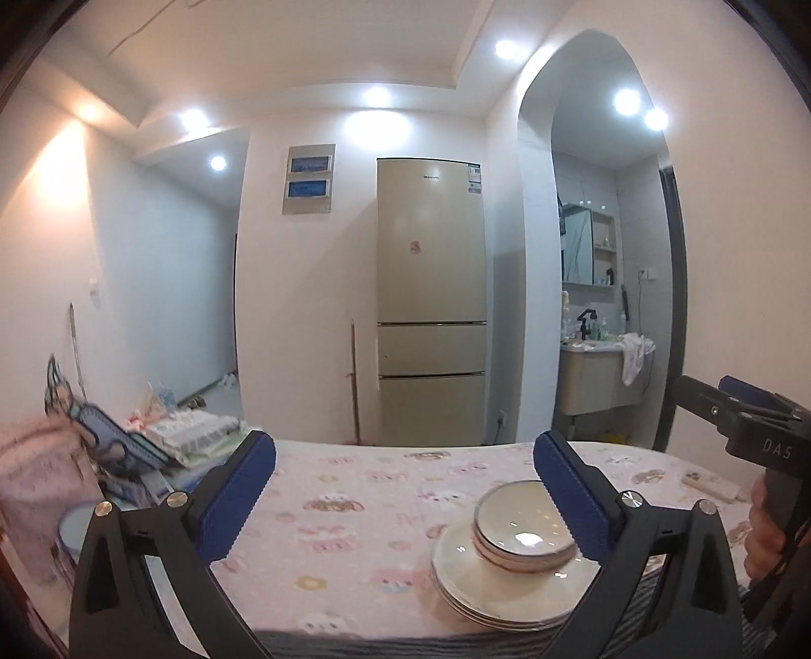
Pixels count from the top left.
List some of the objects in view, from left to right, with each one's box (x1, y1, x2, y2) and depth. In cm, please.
pink cartoon tablecloth: [211, 441, 749, 638], 36.5 cm
electrical panel box: [282, 144, 336, 215], 178.0 cm
beige refrigerator: [377, 158, 487, 447], 144.6 cm
white plate: [431, 520, 599, 624], 24.8 cm
white plate: [474, 481, 574, 557], 27.3 cm
bathroom sink cabinet: [558, 349, 652, 417], 166.2 cm
white towel: [618, 333, 655, 386], 160.9 cm

